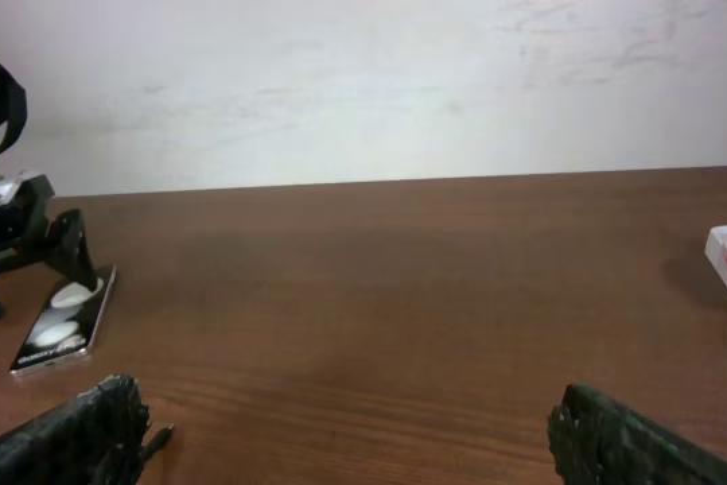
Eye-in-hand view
> The phone on the left side of the tool?
yes
> Still short of the phone after the jaws advance 20 cm straight ahead?
yes
